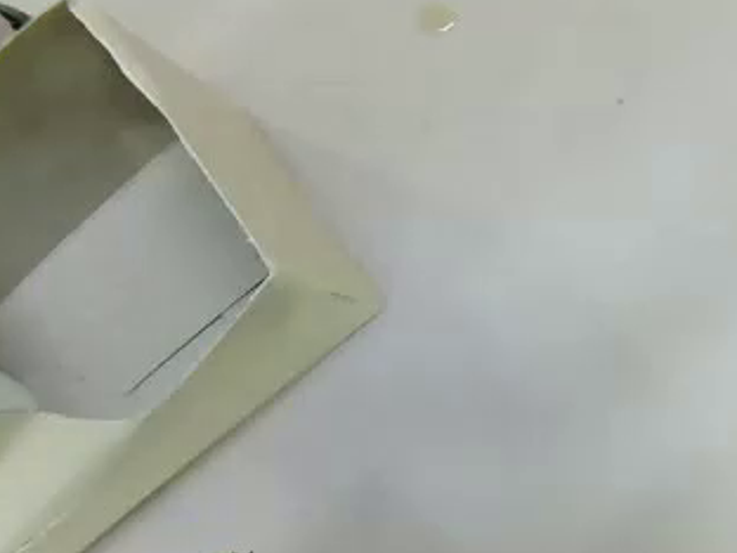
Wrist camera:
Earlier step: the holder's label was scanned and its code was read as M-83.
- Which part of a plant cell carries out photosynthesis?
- The chloroplast
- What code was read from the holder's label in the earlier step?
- M-83
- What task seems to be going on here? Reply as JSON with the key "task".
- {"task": "handling or approaching an open, pale box-like holder"}
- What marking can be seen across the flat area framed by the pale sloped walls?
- A thin, dark, straight line
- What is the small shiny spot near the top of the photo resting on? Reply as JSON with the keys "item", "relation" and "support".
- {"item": "small shiny drop", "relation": "on", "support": "white surface"}
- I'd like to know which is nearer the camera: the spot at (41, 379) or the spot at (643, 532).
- The spot at (643, 532).
